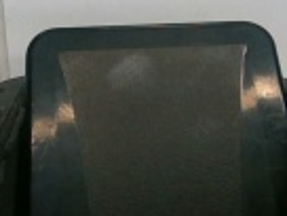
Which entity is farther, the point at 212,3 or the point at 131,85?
the point at 212,3

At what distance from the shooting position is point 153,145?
7.6 cm

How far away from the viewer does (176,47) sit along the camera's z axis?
0.276ft

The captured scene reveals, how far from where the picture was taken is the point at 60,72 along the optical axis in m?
0.08

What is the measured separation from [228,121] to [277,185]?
1.3 centimetres

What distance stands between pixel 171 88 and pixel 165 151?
0.01 m

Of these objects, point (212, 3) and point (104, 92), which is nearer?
point (104, 92)

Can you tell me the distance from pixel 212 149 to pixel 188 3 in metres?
0.13

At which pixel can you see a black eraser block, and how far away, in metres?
[151,94], 0.080 metres

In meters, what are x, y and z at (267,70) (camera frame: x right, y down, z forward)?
(0.022, -0.007, 0.086)

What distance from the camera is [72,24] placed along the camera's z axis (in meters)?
0.18

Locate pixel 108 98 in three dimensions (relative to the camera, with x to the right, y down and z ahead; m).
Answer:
(-0.006, -0.002, 0.079)

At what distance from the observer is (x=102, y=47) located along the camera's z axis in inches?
3.26

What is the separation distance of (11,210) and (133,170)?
0.070ft

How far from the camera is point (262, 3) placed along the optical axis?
20.5 cm

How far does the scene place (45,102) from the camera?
0.257 ft

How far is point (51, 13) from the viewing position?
18.2cm
